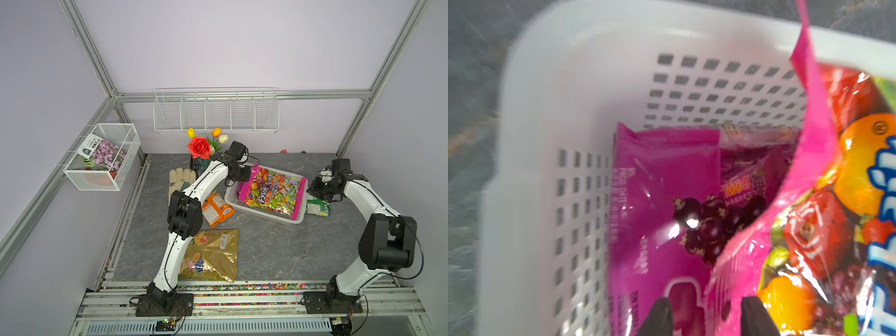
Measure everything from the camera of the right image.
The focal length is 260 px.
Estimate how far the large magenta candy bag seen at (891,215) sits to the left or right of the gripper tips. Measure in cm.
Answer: About 9 centimeters right, I think.
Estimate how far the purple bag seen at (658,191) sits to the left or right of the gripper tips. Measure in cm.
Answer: About 2 centimeters left, I think.
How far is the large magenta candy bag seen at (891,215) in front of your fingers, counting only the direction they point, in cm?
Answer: Approx. 4 centimeters.
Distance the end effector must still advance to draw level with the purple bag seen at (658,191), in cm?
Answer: I'd say 4 centimeters.
